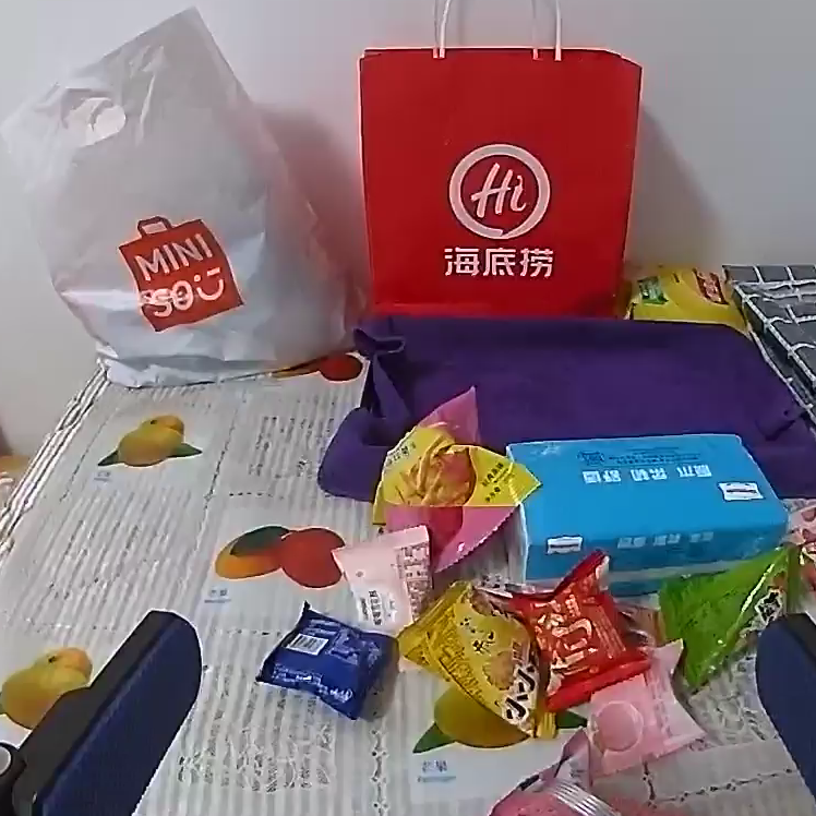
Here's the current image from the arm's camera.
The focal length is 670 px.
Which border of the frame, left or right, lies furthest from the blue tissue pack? left
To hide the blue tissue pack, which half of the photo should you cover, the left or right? right
